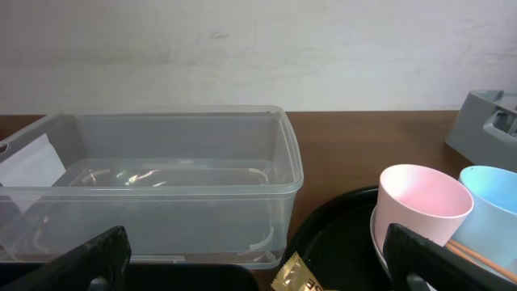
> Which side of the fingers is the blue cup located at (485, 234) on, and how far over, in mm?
right: 215 mm
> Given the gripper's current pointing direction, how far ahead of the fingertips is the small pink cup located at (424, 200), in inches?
5.9 in
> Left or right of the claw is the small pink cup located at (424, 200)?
right
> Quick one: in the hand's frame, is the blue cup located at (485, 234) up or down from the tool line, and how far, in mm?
down: 110 mm
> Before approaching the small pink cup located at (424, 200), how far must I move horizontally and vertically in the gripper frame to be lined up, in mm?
right: 175 mm, then down: 100 mm
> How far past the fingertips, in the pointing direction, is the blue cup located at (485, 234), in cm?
11.3 cm
